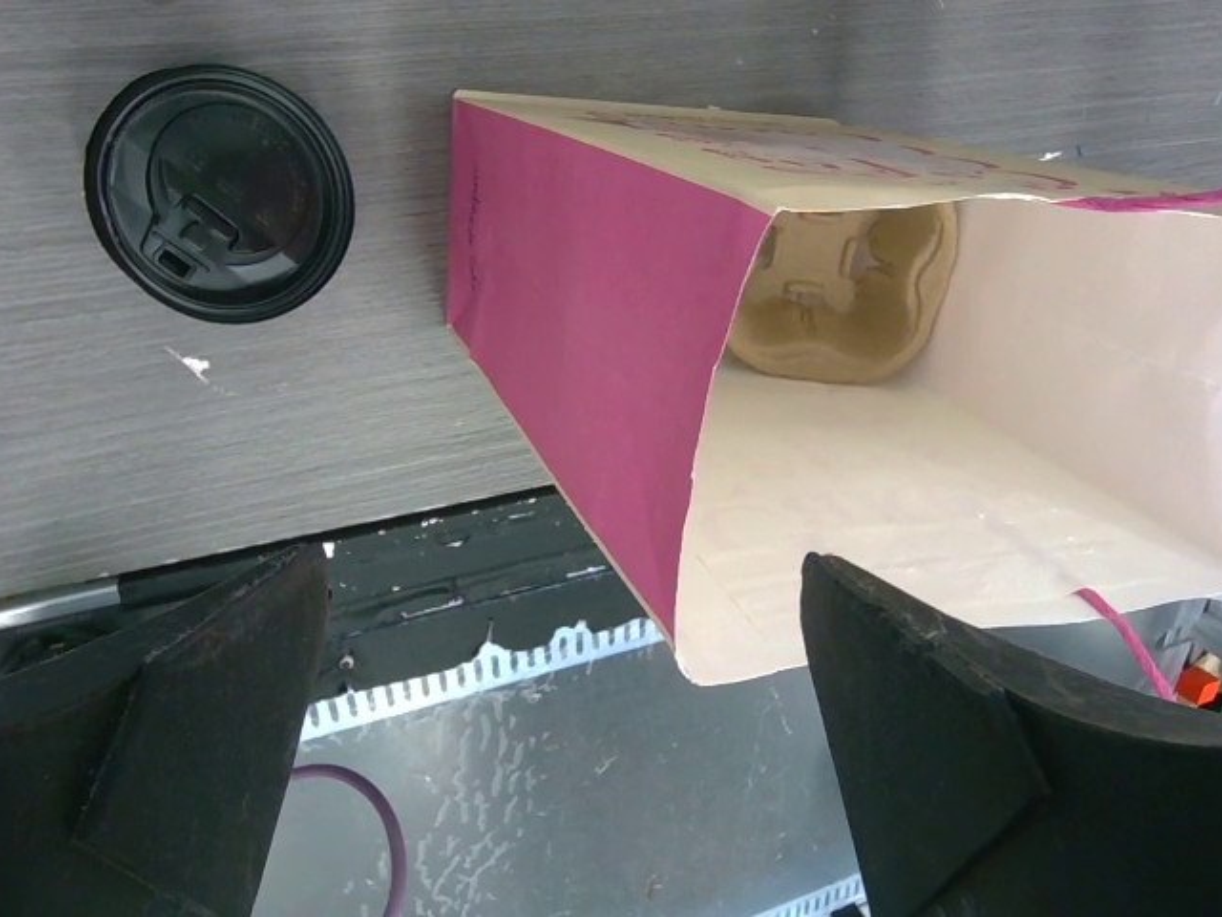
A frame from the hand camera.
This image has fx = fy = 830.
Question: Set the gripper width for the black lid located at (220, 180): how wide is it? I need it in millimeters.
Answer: 93 millimeters, roughly.

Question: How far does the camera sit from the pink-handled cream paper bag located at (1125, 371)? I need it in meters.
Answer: Somewhere near 0.301 meters.

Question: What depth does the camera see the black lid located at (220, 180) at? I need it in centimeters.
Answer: Roughly 31.1 centimeters.

